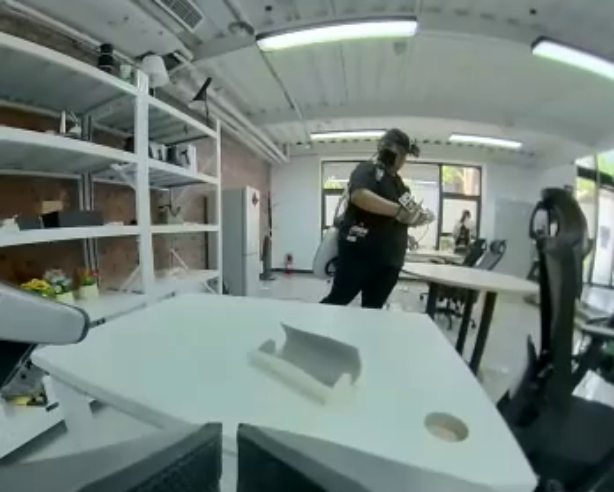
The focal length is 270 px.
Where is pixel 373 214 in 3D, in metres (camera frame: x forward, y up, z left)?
(1.716, 0.198, -0.408)

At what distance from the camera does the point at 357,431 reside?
0.277 meters

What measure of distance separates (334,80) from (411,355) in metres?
3.741

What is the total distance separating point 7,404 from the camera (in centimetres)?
59.8

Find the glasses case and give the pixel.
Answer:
(320,360)

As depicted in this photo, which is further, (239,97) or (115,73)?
(239,97)

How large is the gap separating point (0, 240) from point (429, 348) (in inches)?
54.71

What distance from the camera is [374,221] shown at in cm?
172.2

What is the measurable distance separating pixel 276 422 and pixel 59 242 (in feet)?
6.331

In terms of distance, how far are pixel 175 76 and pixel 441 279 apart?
2.860m

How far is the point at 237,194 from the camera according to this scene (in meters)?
3.218

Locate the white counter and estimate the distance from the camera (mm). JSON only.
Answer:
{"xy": [173, 369], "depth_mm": 362}

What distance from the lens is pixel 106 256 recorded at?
173.9cm

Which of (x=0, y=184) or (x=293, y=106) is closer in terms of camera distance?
(x=0, y=184)

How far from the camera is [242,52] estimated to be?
2632mm

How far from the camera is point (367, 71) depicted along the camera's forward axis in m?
3.161

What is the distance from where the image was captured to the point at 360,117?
4.081 meters

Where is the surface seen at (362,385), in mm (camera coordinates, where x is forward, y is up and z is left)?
(386, -209, -95)

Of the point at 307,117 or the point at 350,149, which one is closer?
the point at 307,117
